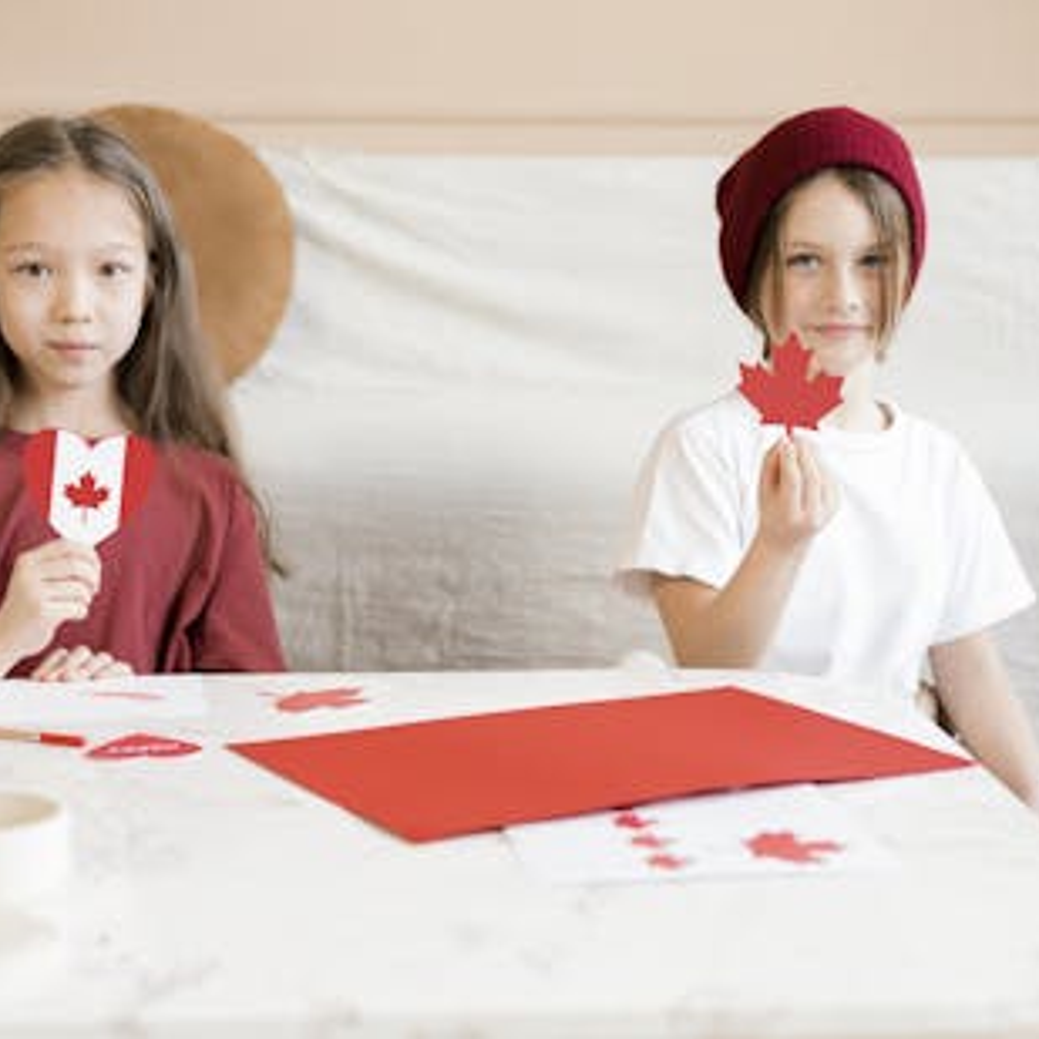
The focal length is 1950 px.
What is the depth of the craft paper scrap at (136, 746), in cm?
119.2
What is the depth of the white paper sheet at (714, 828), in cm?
99.0
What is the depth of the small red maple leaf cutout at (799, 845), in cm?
98.3
